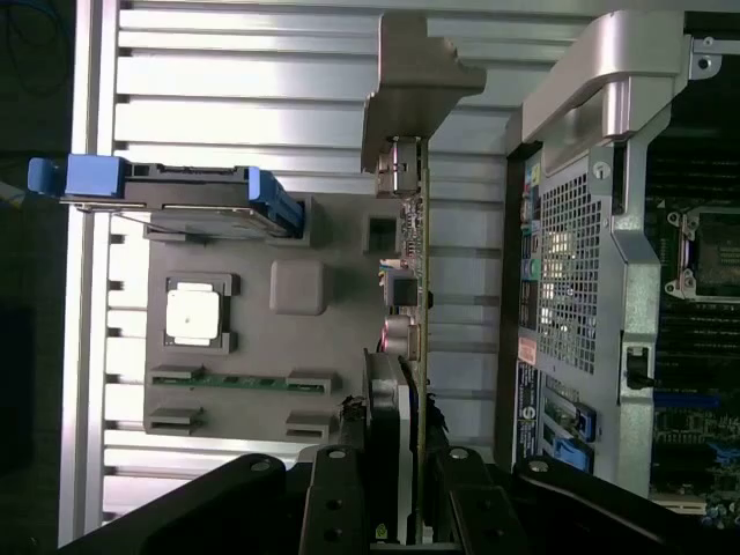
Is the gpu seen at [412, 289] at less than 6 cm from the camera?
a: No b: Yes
a
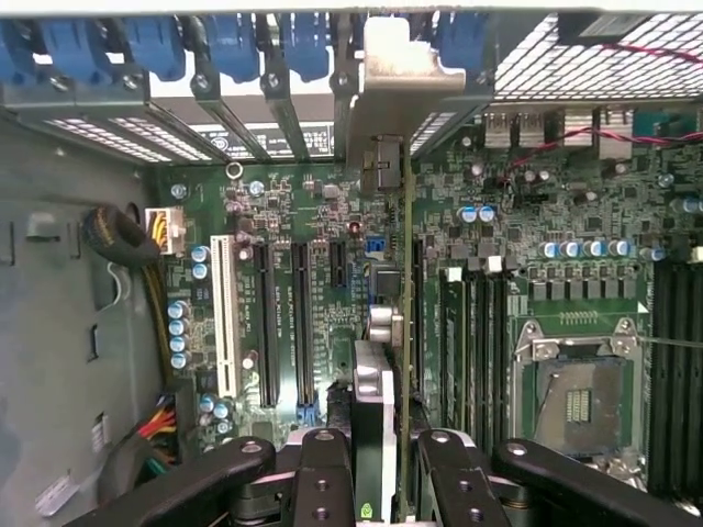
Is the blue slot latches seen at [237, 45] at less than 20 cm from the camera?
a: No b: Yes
b
